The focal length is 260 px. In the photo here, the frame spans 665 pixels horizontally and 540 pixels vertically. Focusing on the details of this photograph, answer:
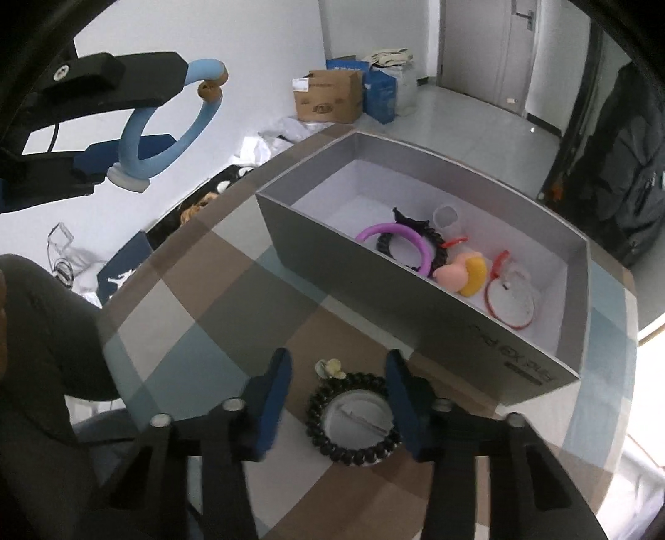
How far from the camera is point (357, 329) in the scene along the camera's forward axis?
15.0 cm

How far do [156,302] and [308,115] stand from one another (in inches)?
42.14

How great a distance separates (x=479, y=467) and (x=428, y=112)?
1.769m

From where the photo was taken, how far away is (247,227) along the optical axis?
202 millimetres

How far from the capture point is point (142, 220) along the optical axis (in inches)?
28.37

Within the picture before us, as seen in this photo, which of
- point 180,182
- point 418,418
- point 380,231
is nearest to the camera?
point 418,418

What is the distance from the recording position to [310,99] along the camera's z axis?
853 mm

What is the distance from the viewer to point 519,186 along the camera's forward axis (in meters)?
0.869

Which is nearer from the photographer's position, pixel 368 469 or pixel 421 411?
pixel 421 411

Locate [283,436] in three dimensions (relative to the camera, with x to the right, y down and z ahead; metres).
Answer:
(-0.030, 0.079, 0.119)

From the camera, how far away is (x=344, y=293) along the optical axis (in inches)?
5.73

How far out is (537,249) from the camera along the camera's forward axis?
13.2cm

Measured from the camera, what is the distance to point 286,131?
95.1cm

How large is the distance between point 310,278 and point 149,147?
12.5 cm

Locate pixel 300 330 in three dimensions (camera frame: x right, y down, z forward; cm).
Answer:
(-2.4, 2.5, 15.2)

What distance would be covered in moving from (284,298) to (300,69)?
1.196 metres

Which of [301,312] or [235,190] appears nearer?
[301,312]

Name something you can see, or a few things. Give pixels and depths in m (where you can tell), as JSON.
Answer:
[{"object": "bangle", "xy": [166, 124]}, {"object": "grey open box", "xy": [373, 290], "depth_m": 0.121}, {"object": "checked tablecloth", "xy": [187, 311], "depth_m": 0.162}, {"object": "black bead bracelet", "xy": [353, 419]}]
